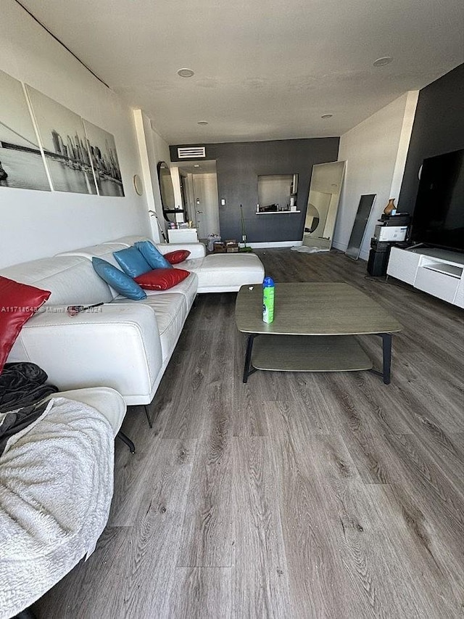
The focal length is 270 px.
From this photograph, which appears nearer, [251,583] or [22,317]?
[251,583]

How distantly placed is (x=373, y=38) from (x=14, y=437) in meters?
3.80

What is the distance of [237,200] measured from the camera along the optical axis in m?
6.63

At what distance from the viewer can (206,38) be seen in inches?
93.8

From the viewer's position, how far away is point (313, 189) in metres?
6.36

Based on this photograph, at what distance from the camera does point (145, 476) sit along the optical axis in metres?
1.17

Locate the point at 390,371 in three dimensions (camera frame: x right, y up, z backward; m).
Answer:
(1.02, -0.40, -1.75)

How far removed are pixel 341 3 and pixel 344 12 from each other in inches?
4.6

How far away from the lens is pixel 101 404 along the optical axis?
1006 millimetres

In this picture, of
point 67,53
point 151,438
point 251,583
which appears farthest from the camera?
point 67,53

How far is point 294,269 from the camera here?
15.2 ft

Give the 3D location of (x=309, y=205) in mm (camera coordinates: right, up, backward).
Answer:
(1835, 2464, -6500)

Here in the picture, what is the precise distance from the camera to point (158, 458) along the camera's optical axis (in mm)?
1254

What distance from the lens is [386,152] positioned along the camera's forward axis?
4418 mm

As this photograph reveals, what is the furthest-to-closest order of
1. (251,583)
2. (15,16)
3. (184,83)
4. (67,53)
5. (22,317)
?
(184,83)
(67,53)
(15,16)
(22,317)
(251,583)

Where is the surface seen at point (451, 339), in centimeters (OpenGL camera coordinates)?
(177, -24, -221)

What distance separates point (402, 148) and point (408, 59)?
1386mm

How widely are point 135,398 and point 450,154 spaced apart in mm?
3688

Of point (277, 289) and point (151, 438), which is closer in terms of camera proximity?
point (151, 438)

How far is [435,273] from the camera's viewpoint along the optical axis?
110 inches

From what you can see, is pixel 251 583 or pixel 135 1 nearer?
pixel 251 583

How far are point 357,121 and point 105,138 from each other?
176 inches

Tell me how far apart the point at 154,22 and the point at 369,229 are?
14.0 ft
